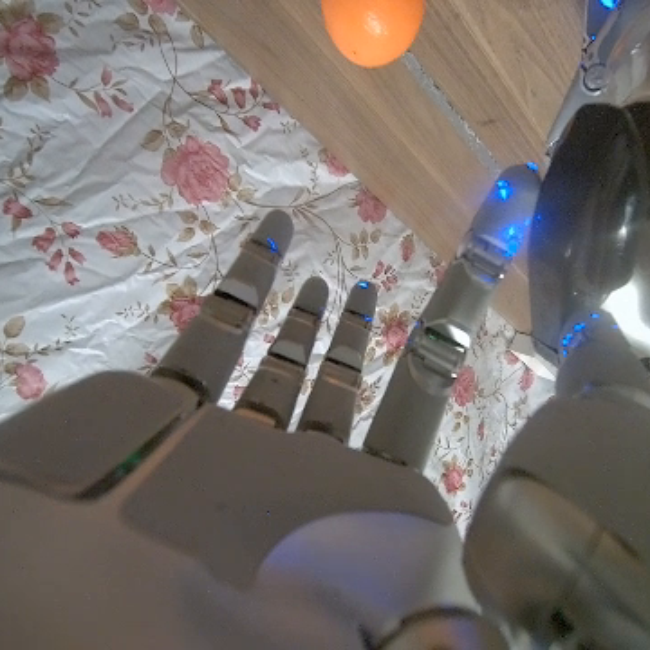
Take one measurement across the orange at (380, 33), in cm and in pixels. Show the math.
True size ≈ 6.1 cm
Edges: (329, 33), (416, 33)
Size in pixels = 416 - 329 = 87 px
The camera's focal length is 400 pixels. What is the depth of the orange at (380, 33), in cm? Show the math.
Depth = focal length * true size / size in pixels = 400 * 6.1 / 87 = 28.0 cm
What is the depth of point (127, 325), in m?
0.521
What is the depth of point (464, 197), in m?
0.528
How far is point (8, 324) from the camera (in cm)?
45.1
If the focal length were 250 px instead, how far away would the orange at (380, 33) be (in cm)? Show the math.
Depth = focal length * true size / size in pixels = 250 * 6.1 / 87 = 17.5 cm
